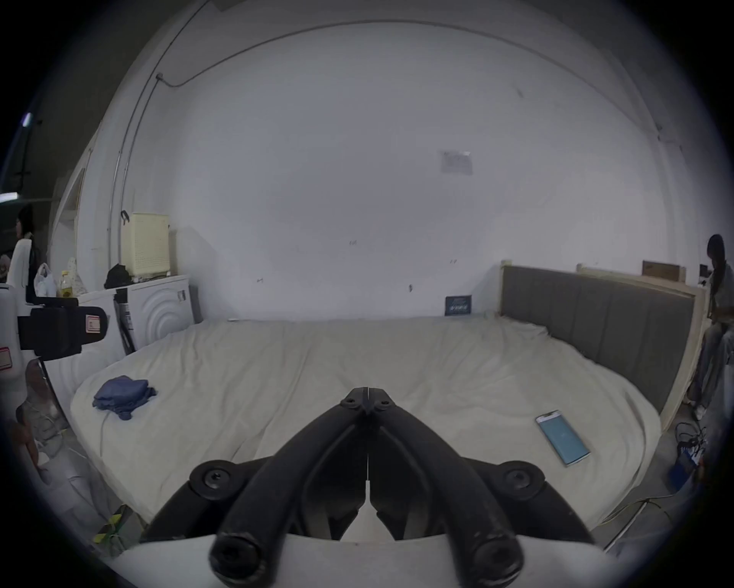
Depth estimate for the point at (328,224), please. About 1.268 metres from the camera.
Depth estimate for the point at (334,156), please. About 1.188 metres from the camera.
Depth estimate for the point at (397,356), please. About 0.769 metres from the camera.
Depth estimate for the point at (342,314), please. About 1.348 metres from the camera.
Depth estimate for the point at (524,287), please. About 0.919 metres from the camera.
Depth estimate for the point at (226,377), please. About 0.593 metres from the camera.
